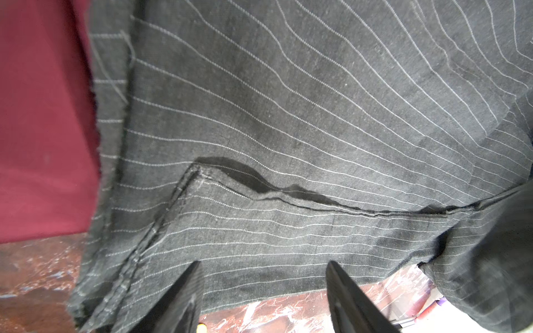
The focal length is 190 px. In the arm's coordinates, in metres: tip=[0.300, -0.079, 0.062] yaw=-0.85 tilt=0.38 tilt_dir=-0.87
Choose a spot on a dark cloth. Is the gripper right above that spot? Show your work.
Dark cloth: at (311, 133)
Where the gripper would land: (241, 218)
Gap right in the picture ~ 0.051 m
Gap up in the picture ~ 0.050 m
Picture right, in the arm's axes = (cos(yaw), sin(yaw)) = (cos(-0.85), sin(-0.85)) = (0.660, -0.751)
Picture up, in the arm's axes = (-sin(yaw), cos(yaw)) = (0.751, 0.660)
Move = gap right * picture right + gap up * picture up = 0.051 * (0.660, -0.751) + 0.050 * (0.751, 0.660) = (0.071, -0.005) m
Target = tip + move = (0.300, -0.079) + (0.071, -0.005) = (0.371, -0.084) m
Length of the move = sqrt(0.071**2 + (-0.005)**2) = 0.071 m
Lined up (within 0.02 m)? 0.071 >= 0.02, so no
